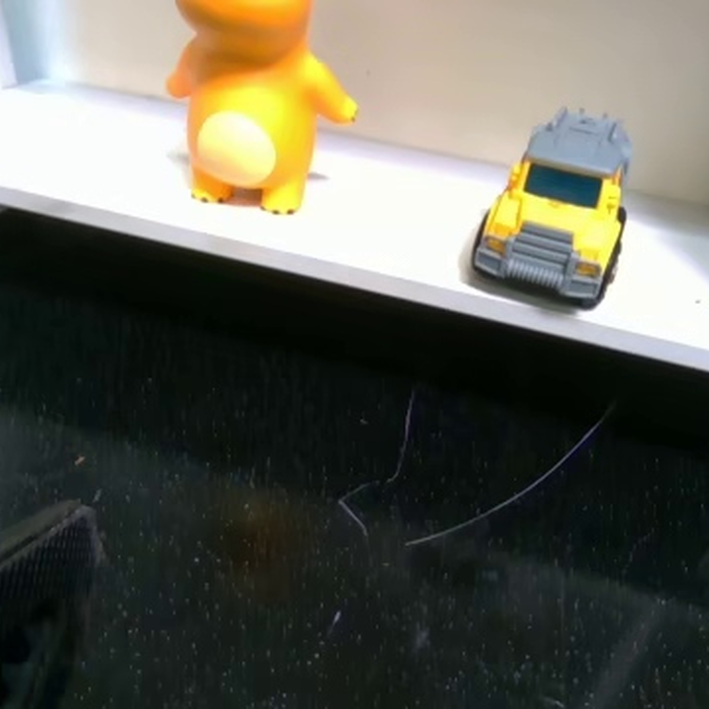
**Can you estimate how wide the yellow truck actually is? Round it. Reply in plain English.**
The breadth of the yellow truck is about 5 centimetres.

